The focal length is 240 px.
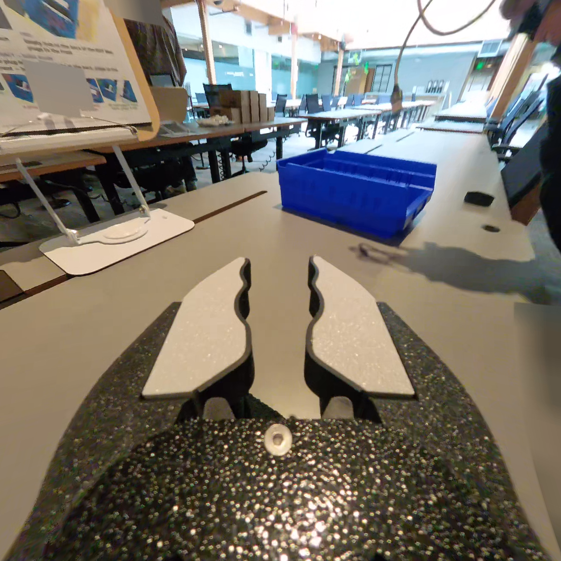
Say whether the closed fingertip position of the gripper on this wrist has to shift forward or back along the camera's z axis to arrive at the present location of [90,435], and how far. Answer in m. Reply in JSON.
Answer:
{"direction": "back", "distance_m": 0.091}

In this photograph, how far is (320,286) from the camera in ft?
0.340

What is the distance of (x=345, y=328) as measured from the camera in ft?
0.272

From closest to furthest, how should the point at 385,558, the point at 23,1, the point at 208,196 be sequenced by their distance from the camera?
1. the point at 385,558
2. the point at 23,1
3. the point at 208,196

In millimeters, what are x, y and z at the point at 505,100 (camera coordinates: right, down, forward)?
(3803, -3042, 3981)

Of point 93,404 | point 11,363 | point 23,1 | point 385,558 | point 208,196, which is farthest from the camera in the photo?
point 208,196

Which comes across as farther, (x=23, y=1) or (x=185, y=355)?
(x=23, y=1)

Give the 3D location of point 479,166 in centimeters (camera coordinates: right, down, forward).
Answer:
(89.5, -51.4, 105.9)

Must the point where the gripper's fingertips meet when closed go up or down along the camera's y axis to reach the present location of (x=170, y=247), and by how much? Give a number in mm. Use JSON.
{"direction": "up", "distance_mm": 50}

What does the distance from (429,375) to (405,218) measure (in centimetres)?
41.1

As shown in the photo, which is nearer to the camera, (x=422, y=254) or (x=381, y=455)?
(x=381, y=455)

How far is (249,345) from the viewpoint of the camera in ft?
0.249

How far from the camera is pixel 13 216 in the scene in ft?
7.732

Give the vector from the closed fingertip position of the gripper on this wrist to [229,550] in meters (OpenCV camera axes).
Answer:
(-0.008, 0.052, -0.107)

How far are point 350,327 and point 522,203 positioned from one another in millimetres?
1069

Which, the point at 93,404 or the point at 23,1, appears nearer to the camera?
the point at 93,404

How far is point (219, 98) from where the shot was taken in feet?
7.953

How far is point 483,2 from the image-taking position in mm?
4052

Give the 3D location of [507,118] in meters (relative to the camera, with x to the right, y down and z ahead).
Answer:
(3.386, -2.415, 3.509)

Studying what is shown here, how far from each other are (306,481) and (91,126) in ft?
1.823

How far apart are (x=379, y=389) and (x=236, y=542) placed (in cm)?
4.5

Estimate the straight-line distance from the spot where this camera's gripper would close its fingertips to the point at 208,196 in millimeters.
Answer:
570

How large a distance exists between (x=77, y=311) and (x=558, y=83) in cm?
61.2

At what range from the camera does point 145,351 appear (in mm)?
73

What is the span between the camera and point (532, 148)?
0.847 meters

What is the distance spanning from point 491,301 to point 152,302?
1.487ft

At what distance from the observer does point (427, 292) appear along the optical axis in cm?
33.3
